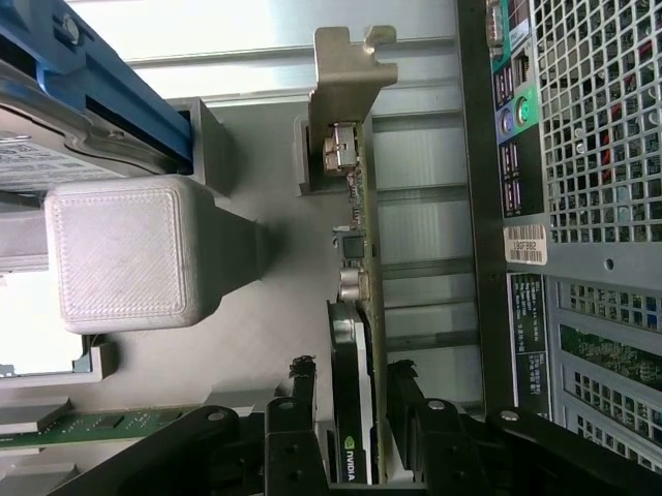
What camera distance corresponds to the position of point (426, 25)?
21.6cm

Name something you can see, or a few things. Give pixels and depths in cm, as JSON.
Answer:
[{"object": "silvery bracket", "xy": [352, 62], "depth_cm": 9.3}, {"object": "gpu", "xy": [352, 331], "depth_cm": 14.2}, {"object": "grey post", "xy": [125, 253], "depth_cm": 7.2}]

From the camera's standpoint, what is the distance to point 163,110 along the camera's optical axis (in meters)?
0.14

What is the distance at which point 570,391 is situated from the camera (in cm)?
19.1

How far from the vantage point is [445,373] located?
8.76 inches

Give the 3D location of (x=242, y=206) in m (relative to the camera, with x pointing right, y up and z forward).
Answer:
(-0.046, 0.025, 0.214)

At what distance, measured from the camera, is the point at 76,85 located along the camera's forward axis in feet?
0.30

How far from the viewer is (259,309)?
21.5 centimetres

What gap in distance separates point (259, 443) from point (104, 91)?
98 millimetres

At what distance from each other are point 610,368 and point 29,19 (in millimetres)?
209

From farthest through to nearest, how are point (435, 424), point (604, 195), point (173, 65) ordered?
point (173, 65)
point (604, 195)
point (435, 424)

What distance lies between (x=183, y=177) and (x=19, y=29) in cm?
3.9

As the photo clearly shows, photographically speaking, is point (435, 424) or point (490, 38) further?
point (490, 38)

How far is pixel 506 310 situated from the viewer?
0.20 metres

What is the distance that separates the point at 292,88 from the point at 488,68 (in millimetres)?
100

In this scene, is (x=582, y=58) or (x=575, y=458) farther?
(x=582, y=58)

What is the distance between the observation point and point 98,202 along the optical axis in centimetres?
7.2

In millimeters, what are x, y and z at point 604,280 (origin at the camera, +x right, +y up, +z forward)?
(91, -9, 133)
